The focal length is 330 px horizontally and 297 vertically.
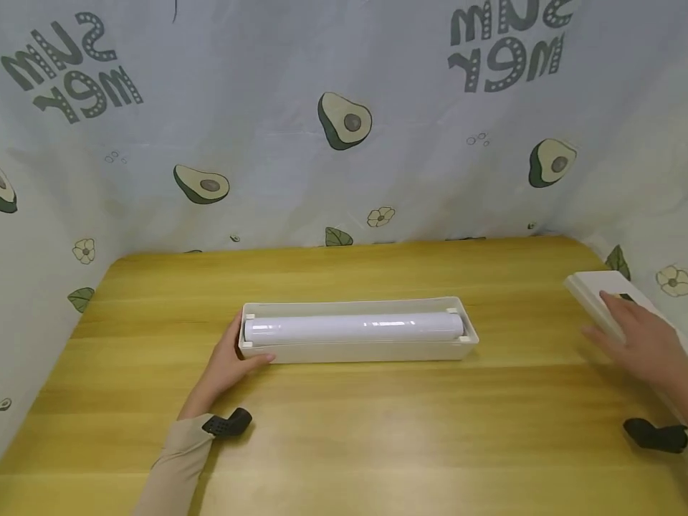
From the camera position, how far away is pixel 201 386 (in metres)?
0.424

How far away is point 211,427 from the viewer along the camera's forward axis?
40.2 cm

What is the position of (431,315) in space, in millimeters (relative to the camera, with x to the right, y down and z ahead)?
(128, 96, 530)

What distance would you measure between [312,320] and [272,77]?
0.400 meters

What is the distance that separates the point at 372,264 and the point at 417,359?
0.716 ft

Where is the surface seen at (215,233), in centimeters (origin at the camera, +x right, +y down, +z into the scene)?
(-26.7, -5.7, 66.5)

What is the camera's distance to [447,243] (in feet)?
2.433

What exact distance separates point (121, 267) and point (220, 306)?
248 millimetres

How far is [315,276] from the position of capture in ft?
2.079

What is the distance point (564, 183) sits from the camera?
2.211ft

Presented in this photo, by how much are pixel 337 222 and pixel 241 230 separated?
20.1 cm

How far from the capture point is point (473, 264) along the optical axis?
68.7 centimetres

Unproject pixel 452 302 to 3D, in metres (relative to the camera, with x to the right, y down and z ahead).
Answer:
(0.164, 0.075, 0.552)

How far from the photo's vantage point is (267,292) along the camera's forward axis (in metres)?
0.602

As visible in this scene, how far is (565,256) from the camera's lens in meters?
0.729

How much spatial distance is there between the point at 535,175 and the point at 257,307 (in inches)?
21.16

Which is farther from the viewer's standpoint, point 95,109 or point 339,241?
point 339,241

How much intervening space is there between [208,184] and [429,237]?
0.463 meters

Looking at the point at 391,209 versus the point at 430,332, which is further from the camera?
the point at 391,209

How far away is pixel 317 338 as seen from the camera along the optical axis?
50.0 centimetres

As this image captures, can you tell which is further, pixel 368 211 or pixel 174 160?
pixel 368 211
